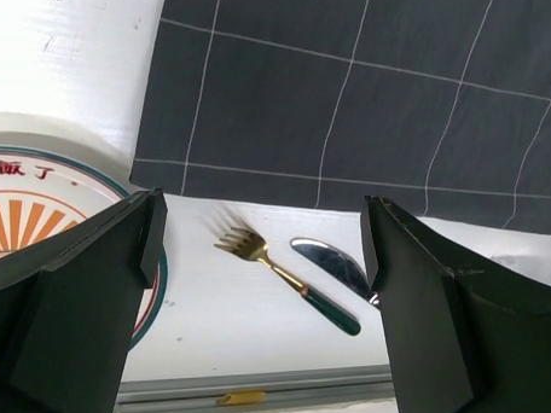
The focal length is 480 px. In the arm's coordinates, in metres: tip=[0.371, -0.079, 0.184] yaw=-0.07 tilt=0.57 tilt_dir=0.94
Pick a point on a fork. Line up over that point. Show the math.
Fork: pixel (286, 277)
Going straight down, the gripper lands at: (185, 77)
Offset right in the image ≈ 0.071 m
Offset up in the image ≈ -0.175 m
Image right, in the arm's axes = (cos(yaw), sin(yaw)) = (cos(-0.07), sin(-0.07)) = (0.998, -0.070)
Image up, in the arm's axes = (-sin(yaw), cos(yaw)) = (0.070, 0.998)
Move = offset right × image right + offset up × image up = 0.071 × (0.998, -0.070) + (-0.175) × (0.070, 0.998) = (0.059, -0.180) m
New position = tip + move = (0.371, -0.079) + (0.059, -0.180) = (0.430, -0.259) m
Length of the move = √(0.059² + (-0.180)²) = 0.189 m
Already lined up (within 0.02 m)? 0.189 ≥ 0.02, so no
